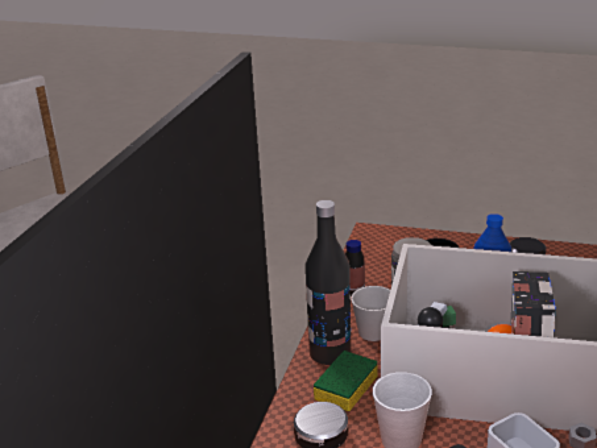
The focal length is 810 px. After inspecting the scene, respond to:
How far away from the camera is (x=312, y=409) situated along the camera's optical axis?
1293 mm

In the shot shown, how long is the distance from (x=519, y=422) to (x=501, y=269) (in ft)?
0.997

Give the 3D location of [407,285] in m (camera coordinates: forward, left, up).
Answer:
(1.498, -0.204, -0.115)

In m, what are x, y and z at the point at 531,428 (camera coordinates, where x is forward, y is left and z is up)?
(1.214, -0.357, -0.315)

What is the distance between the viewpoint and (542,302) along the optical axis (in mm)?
1254

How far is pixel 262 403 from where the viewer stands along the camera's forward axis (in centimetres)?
213.1

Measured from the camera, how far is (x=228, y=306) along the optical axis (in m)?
1.813

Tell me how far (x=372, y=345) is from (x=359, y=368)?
114 millimetres

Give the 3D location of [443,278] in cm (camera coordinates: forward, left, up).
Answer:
(147.2, -26.6, -10.1)

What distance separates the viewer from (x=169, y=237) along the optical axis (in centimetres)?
148.4

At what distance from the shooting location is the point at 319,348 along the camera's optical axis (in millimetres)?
1433

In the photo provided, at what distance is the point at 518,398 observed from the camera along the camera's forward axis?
49.27 inches

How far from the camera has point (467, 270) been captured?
1.452m

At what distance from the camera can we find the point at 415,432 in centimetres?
121.8
